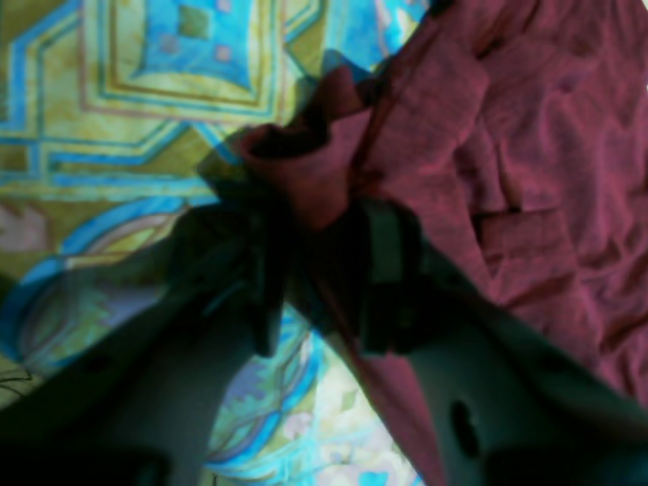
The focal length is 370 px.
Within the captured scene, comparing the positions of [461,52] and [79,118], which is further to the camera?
[461,52]

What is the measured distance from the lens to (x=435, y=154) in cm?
12.4

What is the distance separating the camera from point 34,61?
8.5 cm

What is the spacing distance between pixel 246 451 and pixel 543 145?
0.164m

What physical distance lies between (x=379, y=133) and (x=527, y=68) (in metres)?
0.076

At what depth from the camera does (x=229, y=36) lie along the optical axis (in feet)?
0.336

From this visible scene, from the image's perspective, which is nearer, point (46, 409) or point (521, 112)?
point (46, 409)

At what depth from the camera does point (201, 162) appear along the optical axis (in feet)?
0.338

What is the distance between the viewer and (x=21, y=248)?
0.286 feet

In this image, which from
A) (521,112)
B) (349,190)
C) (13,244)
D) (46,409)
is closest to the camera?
(46,409)

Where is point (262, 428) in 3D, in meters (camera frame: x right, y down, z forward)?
(-0.020, 0.061, 0.121)

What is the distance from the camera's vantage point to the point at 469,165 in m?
0.138

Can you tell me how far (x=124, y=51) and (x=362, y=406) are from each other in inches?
5.28

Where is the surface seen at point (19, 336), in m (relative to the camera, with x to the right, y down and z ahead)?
(-0.071, 0.022, 0.087)

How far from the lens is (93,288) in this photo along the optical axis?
9.4cm

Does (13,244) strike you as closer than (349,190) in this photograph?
Yes

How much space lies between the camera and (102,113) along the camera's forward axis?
91mm

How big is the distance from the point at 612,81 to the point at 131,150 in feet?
0.685

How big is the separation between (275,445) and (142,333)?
78 mm

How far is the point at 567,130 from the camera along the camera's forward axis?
0.156m

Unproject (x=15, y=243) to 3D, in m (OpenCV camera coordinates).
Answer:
(-0.072, 0.000, 0.087)

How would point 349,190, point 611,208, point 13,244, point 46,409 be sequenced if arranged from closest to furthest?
point 46,409 < point 13,244 < point 349,190 < point 611,208
